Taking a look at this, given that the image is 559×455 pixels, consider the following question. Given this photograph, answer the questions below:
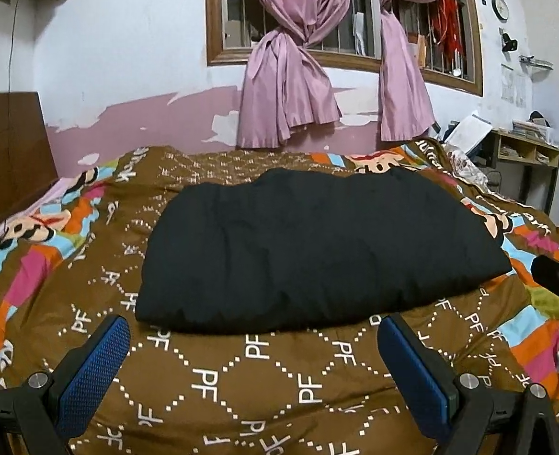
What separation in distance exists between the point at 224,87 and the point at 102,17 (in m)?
0.676

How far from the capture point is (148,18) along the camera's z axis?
3.038ft

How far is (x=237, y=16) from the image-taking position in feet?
3.482

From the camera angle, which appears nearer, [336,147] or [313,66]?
[313,66]

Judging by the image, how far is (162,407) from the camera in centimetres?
20.6

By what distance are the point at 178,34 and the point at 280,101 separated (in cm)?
53.8

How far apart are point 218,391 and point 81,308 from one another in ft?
0.587

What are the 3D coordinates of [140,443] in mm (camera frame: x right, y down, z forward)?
(-110, 179, 174)

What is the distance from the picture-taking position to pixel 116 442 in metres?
0.166

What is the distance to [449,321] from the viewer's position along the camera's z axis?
33.3 centimetres

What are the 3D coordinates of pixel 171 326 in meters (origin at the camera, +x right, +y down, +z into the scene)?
(-0.102, 0.095, 0.256)

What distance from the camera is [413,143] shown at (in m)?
1.309

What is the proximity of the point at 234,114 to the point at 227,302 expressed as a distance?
111.1 cm

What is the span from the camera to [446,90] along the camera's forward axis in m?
1.362

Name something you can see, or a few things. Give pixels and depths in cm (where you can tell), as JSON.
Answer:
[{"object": "desk", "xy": [527, 154]}, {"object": "folded black garment", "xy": [316, 249], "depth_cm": 30.3}, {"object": "brown patterned bedspread", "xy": [249, 389], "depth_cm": 24.1}]

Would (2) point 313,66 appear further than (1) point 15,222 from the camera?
Yes

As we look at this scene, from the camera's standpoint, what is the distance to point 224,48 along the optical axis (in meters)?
1.087

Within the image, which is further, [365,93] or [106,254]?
[365,93]
